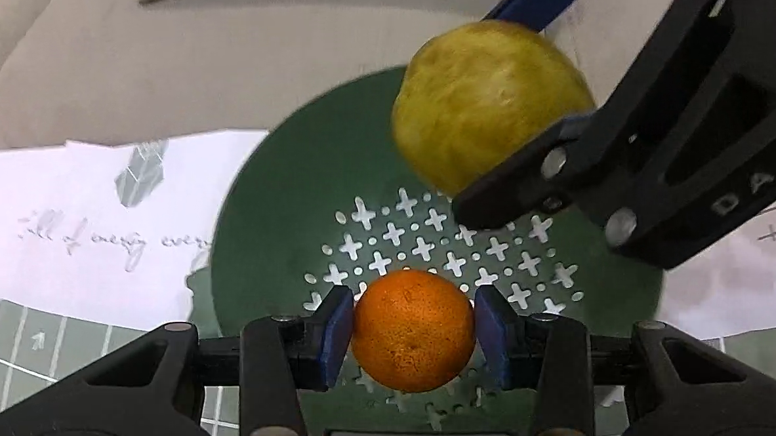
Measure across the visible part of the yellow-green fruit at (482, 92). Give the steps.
Actual size: about 6.0 cm
Opposite edges: (397, 146), (554, 47)
Apparent size = sqrt((554 - 397)^2 + (146 - 47)^2) = 186 px
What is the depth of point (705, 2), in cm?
8.5
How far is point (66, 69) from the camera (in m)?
0.43
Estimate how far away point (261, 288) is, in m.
0.22
